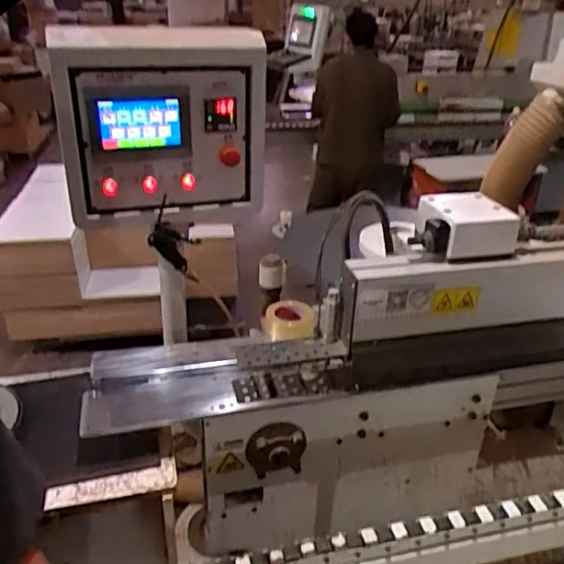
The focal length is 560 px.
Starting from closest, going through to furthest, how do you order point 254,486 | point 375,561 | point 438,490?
point 375,561, point 254,486, point 438,490

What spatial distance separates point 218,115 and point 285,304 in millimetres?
478

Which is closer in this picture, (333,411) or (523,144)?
(333,411)

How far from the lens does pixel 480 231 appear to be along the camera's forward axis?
112.6 cm

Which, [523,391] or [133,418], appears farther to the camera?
[523,391]

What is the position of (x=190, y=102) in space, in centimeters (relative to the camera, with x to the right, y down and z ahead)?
(-20.1, -39.6, 122.5)

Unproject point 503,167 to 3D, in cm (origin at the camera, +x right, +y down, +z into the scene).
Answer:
(65.0, -33.5, 162.9)

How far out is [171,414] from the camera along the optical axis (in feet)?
3.65

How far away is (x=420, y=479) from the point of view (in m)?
1.38

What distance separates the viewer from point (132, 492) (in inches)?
41.14

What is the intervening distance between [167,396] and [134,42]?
0.75m

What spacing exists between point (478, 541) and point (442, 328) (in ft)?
1.40

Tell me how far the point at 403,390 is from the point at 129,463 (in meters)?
0.59

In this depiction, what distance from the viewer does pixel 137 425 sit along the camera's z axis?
3.546 ft

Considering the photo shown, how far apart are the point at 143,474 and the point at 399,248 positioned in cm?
75.9

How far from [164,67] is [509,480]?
131.2cm

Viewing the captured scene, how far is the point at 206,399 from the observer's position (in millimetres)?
1143

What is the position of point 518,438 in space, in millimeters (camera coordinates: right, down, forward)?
(632, 419, 1487)

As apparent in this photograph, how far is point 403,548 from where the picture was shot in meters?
0.87

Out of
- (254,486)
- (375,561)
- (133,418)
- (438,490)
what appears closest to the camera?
(375,561)

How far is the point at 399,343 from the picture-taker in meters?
1.17

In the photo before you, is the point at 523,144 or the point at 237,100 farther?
the point at 523,144

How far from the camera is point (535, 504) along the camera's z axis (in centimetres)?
92.8
